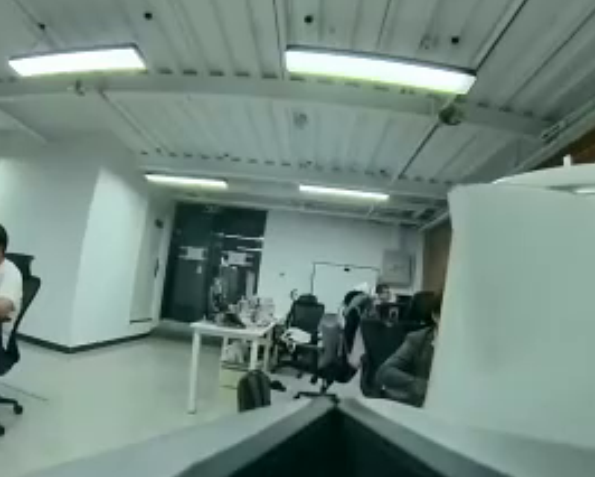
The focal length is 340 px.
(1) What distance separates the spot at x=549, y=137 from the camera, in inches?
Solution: Roughly 95.8 in.
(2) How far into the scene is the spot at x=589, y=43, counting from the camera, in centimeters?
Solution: It's roughly 159.5 cm from the lens.
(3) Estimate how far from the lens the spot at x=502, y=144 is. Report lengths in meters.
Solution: The spot at x=502, y=144 sits about 3.177 m away.
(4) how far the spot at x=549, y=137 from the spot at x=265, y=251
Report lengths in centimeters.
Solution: About 376.1 cm, straight-line.
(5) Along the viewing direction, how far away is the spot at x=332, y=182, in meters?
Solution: Depth: 4.498 m.
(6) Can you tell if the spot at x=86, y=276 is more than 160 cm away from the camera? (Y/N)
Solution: Y
